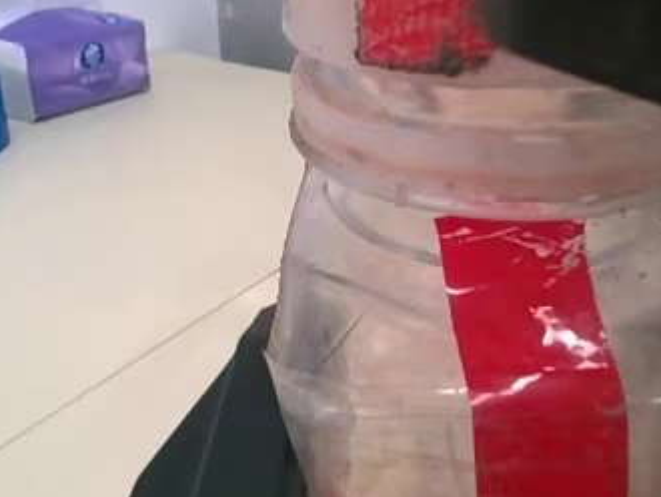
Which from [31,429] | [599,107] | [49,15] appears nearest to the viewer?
[599,107]

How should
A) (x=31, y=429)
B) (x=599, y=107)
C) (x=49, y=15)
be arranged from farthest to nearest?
1. (x=49, y=15)
2. (x=31, y=429)
3. (x=599, y=107)

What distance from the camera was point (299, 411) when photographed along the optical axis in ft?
0.22

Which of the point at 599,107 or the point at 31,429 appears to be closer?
the point at 599,107

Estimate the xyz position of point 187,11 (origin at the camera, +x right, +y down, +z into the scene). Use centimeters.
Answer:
(-14.5, -24.4, 82.4)

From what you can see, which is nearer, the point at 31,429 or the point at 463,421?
the point at 463,421

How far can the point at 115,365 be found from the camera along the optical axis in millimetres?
325

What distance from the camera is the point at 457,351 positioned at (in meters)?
0.06

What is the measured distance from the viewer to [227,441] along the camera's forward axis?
0.225ft

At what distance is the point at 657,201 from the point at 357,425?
0.097 feet

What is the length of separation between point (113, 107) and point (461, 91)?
631 mm

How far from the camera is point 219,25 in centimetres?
86.1

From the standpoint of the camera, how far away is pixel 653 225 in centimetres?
6.1

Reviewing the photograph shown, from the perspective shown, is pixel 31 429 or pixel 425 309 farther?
pixel 31 429

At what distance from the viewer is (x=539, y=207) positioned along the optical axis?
0.06 m

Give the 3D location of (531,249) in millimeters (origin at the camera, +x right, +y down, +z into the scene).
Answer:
(15, 0, 59)

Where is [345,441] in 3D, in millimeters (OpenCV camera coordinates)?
(1, 15, 63)

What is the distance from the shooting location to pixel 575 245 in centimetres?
5.9

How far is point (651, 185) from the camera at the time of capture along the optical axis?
5.9 cm

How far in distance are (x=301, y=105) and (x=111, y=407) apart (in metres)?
0.26

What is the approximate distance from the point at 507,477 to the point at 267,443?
0.068 ft
